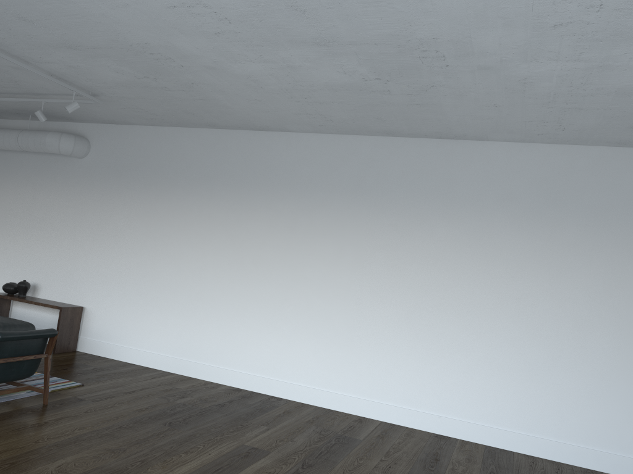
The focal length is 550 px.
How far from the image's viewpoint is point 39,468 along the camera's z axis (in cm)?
366

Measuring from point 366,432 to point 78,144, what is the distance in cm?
552

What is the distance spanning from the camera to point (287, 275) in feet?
21.9

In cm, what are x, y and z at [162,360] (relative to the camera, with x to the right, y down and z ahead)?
(-200, 160, 711)

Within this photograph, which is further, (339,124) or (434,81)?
(339,124)

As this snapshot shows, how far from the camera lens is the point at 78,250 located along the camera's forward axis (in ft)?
25.5

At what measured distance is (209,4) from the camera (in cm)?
367

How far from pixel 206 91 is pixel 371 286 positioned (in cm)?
279

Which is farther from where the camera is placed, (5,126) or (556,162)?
(5,126)

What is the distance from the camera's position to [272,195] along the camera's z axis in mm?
6838

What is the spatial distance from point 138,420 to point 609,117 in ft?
16.3

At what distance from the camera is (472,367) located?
19.1 feet

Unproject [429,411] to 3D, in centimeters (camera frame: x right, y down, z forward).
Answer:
(123, 189, 593)

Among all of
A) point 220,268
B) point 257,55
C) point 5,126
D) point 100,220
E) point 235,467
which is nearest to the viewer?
point 235,467

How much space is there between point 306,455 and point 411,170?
330 centimetres

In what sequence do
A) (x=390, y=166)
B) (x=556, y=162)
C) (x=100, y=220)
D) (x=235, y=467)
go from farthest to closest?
(x=100, y=220), (x=390, y=166), (x=556, y=162), (x=235, y=467)

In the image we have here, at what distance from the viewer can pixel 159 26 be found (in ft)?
13.6

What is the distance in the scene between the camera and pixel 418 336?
606 cm

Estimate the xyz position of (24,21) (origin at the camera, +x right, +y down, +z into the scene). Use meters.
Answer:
(-2.35, -1.74, 4.41)

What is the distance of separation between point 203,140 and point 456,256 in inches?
142

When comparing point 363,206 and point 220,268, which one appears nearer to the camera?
point 363,206

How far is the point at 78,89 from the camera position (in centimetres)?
621

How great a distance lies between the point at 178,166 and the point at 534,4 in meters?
5.26
